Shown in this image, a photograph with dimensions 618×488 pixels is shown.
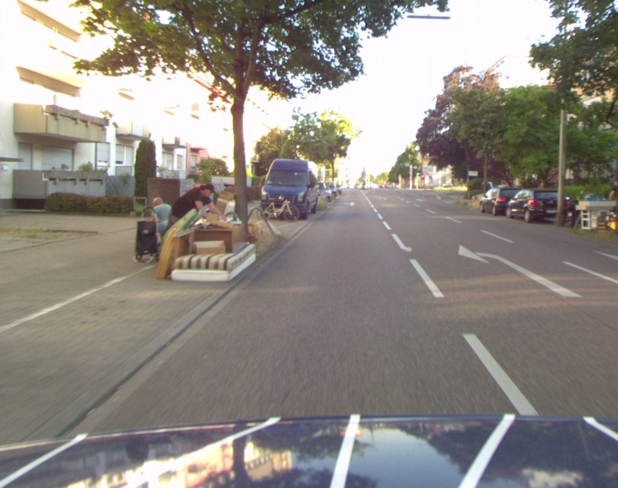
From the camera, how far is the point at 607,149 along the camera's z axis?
80.5 ft

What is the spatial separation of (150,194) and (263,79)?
12701 mm

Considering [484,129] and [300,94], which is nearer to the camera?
[300,94]

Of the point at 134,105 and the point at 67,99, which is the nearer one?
the point at 67,99

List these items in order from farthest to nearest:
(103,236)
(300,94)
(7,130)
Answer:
(7,130)
(103,236)
(300,94)

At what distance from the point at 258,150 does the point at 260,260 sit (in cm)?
5768

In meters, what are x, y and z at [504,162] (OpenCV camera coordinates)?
(15.81, -6.54, 34.48)

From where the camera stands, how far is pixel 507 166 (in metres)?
33.9

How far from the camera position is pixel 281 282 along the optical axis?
800 centimetres

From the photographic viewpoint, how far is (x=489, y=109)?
2555 cm

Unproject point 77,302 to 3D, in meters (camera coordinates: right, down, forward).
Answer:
(-3.08, 0.75, 6.73)

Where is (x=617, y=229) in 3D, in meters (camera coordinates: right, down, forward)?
(9.26, -0.43, 12.74)

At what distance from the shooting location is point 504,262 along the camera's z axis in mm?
9221

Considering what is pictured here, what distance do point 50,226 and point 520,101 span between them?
23.2 m

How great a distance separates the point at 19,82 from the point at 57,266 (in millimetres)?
15248

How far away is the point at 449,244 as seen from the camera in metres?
11.6

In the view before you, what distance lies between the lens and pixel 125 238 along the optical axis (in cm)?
1321

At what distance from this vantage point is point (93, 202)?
62.7ft

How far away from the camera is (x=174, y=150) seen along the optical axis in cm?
3651

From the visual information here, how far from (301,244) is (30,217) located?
12.2 metres

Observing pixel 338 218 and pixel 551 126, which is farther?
pixel 551 126

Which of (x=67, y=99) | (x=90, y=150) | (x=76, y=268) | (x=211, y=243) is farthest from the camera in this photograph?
(x=90, y=150)

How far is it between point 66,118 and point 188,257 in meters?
16.0
